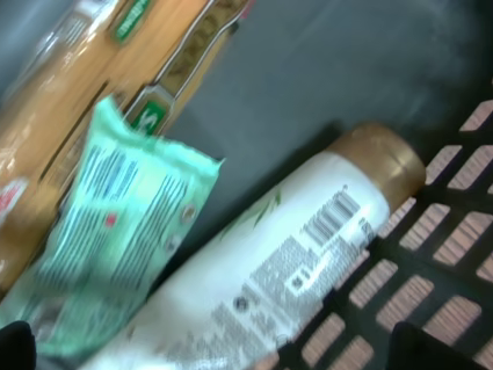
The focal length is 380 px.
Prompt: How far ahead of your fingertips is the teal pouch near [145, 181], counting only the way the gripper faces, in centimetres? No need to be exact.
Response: 10 cm

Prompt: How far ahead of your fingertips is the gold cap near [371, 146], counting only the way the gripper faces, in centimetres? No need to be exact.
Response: 11 cm

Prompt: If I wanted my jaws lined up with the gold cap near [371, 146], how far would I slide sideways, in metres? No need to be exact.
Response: right 0.08 m

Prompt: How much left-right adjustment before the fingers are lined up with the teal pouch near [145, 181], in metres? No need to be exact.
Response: left 0.03 m

